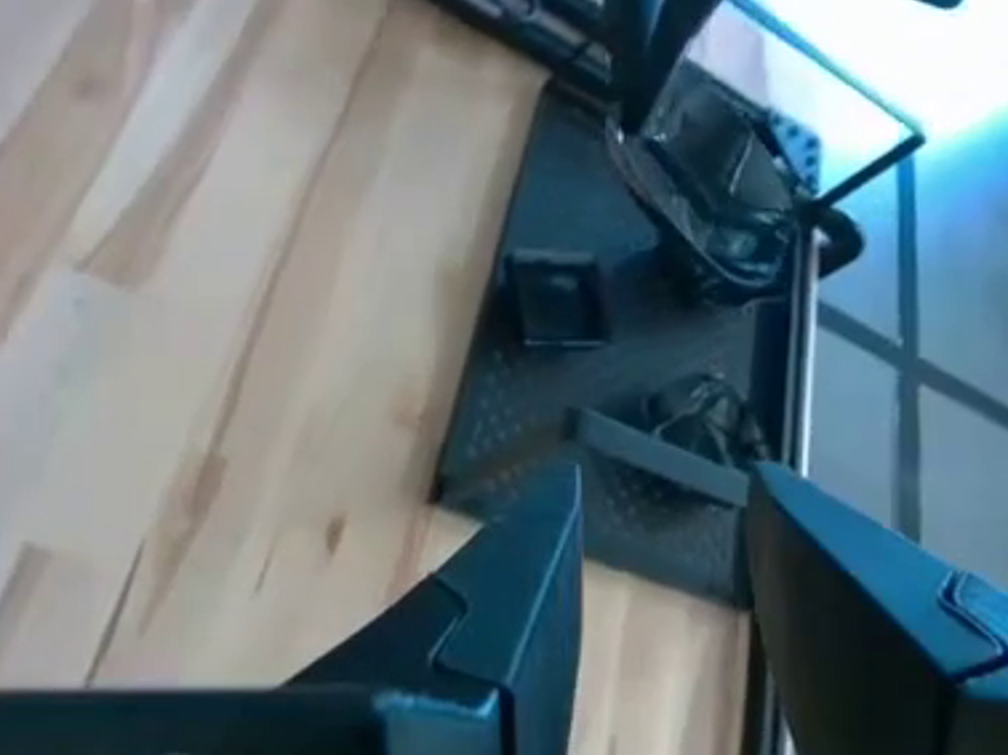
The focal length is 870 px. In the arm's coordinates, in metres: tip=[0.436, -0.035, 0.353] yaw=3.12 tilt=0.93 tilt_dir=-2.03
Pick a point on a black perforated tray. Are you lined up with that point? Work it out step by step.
Black perforated tray: pixel (654, 532)
Spot straight below the gripper: (234, 702)
Offset right in the picture ≈ 0.234 m
Offset up in the picture ≈ 0.112 m
Picture right, in the arm's axes = (cos(yaw), sin(yaw)) = (cos(3.12), sin(3.12)) = (-1.000, 0.022)
Picture up, in the arm's axes = (-sin(yaw), cos(yaw)) = (-0.022, -1.000)
Move = offset right × picture right + offset up × picture up = 0.234 × (-1.000, 0.022) + 0.112 × (-0.022, -1.000) = (-0.236, -0.107) m
Goal = tip + move = (0.436, -0.035) + (-0.236, -0.107) = (0.200, -0.142) m
Distance to move = √((-0.236)² + (-0.107)²) = 0.259 m
Lined up (within 0.02 m)? 0.259 ≥ 0.02, so no
